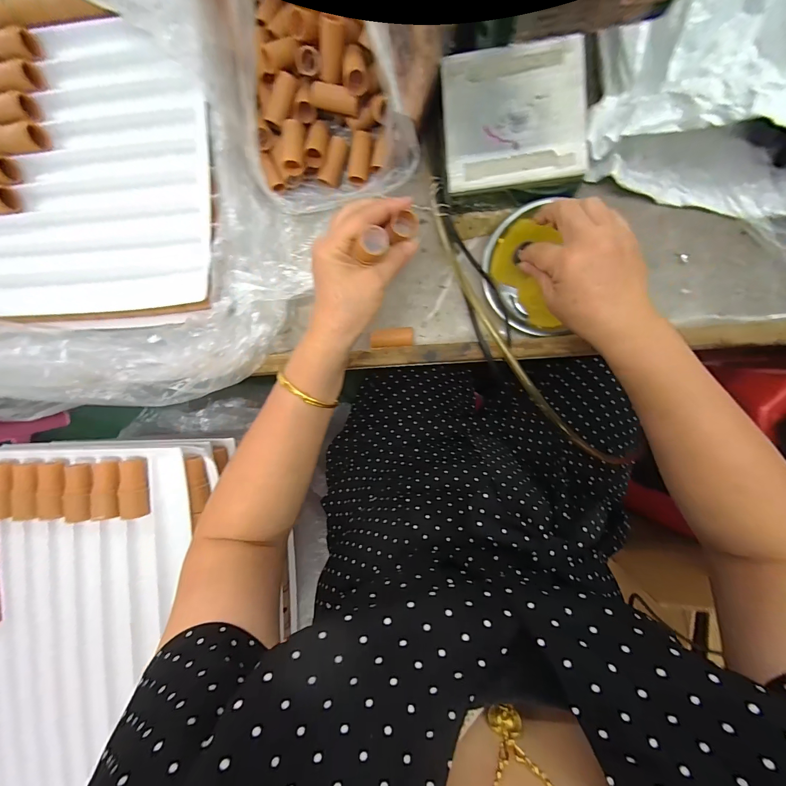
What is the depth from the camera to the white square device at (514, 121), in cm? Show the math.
Opposite edges: (514, 44), (514, 204)
Actual size across the view ~ 15.0 cm
Apparent size = 204 - 44 = 160 px
Focal length ~ 360 px
Distance = focal length * actual size / apparent size = 360 * 15.0 / 160 = 33.8 cm
